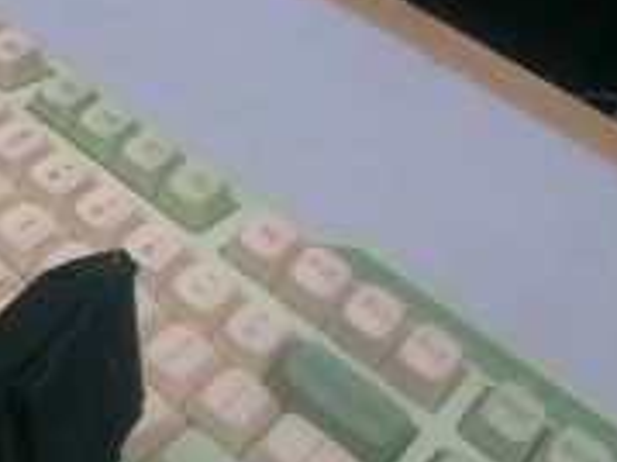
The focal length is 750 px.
Which is farther from the spot the photo was taken from, the spot at pixel (208, 91) or the keyboard seen at (177, 363)?
A: the keyboard seen at (177, 363)
B: the spot at pixel (208, 91)
B
quick q: the spot at pixel (1, 232) farther from cam than the spot at pixel (429, 267)?
A: Yes
B: No
B
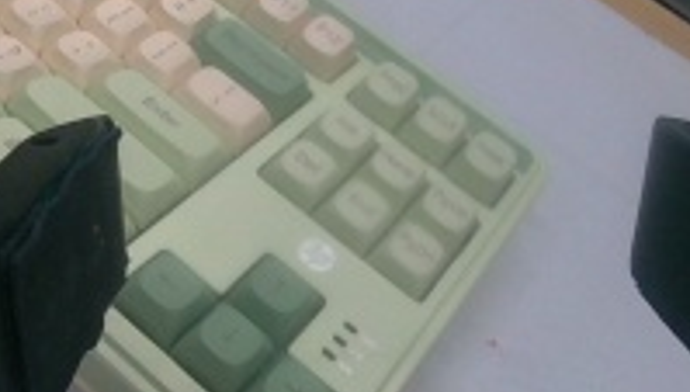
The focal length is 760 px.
Which is farther from the spot the photo was taken from, the spot at pixel (123, 341) or the spot at pixel (424, 112)?
A: the spot at pixel (424, 112)
B: the spot at pixel (123, 341)
A
quick q: the keyboard seen at (109, 22) farther from cam than the spot at pixel (660, 185)?
A: No
B: Yes
B
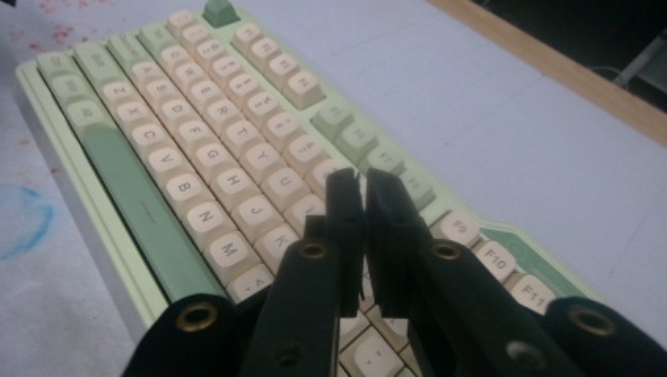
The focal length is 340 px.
Which is farther from the spot the photo was taken from, the spot at pixel (384, 321) or the cream keys seen at (197, 157)?
A: the spot at pixel (384, 321)
B: the cream keys seen at (197, 157)
B
quick q: the spot at pixel (452, 289) farther from cam than the spot at pixel (563, 222)?
A: Yes
B: No
B
